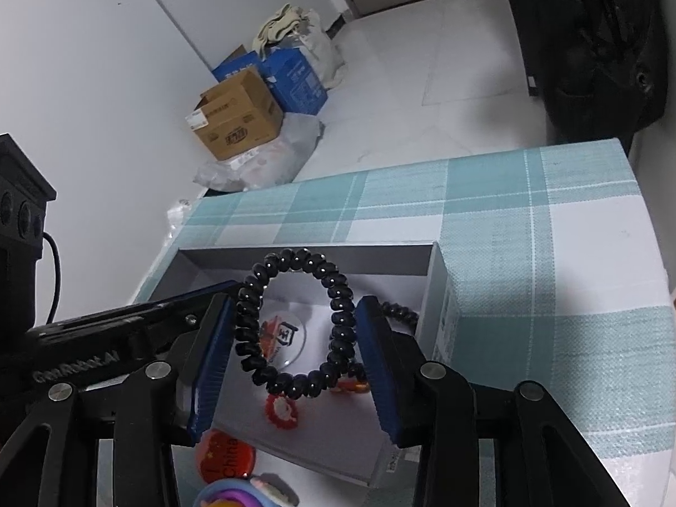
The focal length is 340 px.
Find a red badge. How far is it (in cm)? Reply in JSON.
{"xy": [222, 457], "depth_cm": 16.2}
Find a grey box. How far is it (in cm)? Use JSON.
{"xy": [339, 440], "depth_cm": 14.4}
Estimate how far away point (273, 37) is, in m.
1.257
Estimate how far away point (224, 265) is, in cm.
22.5
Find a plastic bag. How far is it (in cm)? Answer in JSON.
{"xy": [272, 163], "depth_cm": 106.9}
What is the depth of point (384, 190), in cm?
26.1
